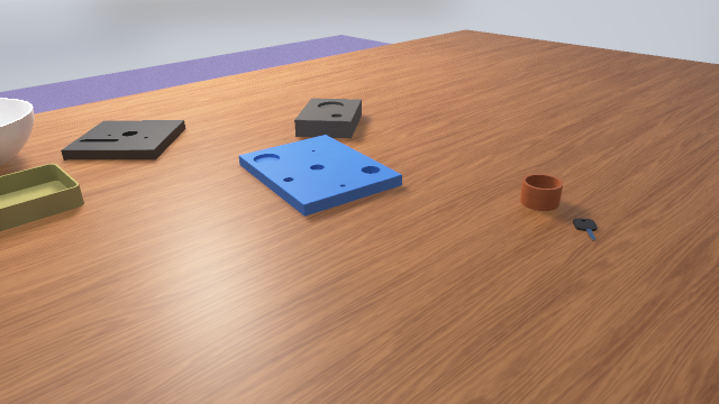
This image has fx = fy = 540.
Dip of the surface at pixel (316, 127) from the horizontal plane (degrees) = 90
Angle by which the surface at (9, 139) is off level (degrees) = 69
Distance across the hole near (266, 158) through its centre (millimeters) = 35
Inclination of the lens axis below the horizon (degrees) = 27
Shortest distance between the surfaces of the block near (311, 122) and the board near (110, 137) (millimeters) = 186
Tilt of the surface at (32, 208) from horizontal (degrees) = 90
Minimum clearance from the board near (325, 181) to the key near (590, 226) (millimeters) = 203
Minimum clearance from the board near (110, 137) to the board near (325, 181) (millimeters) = 126
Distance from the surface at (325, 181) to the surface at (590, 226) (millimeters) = 300
